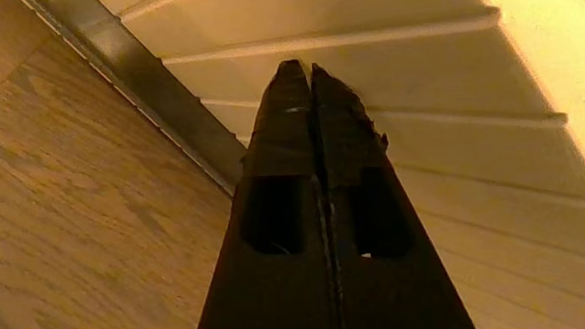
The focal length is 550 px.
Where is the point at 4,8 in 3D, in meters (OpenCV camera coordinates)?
(-0.096, -0.051, 0.172)

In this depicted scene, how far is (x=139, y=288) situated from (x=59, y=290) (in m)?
0.030

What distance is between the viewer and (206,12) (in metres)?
0.128

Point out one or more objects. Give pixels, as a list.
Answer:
- metal-looking strip (112, 39)

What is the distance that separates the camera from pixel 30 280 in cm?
18.9

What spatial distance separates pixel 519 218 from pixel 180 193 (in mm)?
132

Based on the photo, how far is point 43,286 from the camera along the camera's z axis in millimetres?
191

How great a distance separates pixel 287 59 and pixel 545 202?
0.060 metres

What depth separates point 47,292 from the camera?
192 mm

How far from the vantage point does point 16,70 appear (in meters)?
0.177

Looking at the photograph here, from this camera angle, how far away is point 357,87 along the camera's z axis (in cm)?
11.6

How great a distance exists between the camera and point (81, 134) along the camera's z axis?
192mm

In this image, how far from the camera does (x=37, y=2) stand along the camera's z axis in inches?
7.01

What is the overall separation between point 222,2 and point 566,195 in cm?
7.9

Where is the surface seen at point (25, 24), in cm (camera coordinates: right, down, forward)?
(-9.0, -4.7, 17.6)
